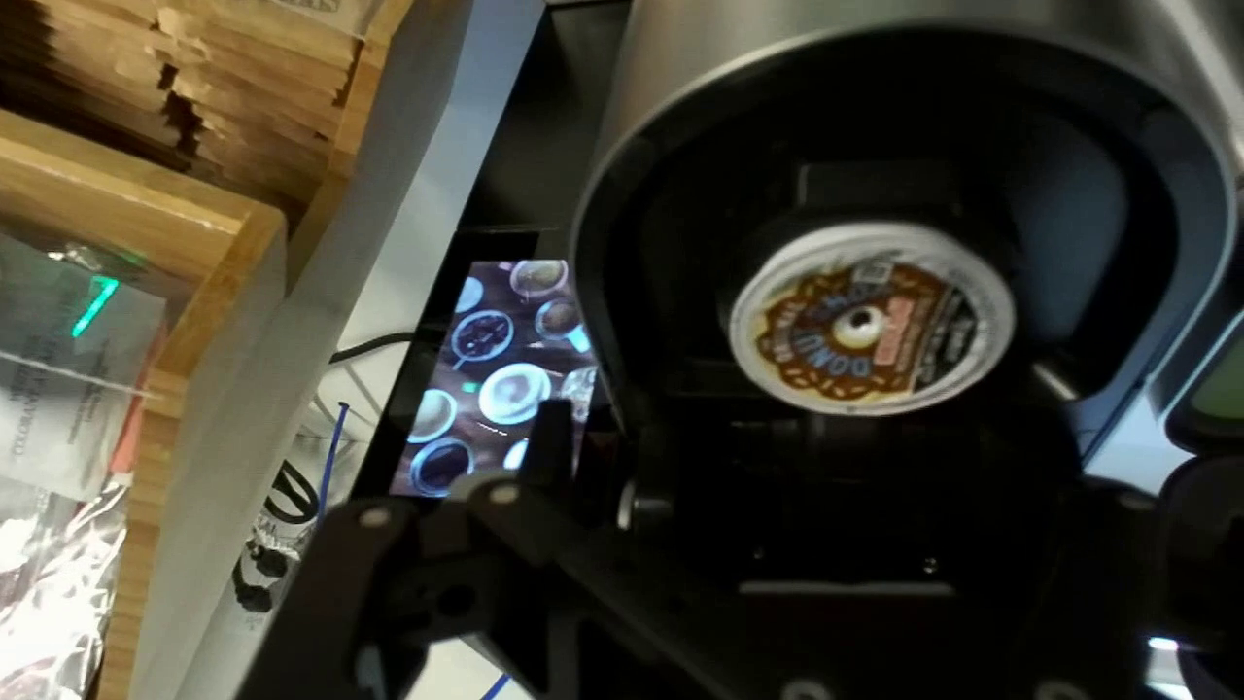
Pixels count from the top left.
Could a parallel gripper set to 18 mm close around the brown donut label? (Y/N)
N
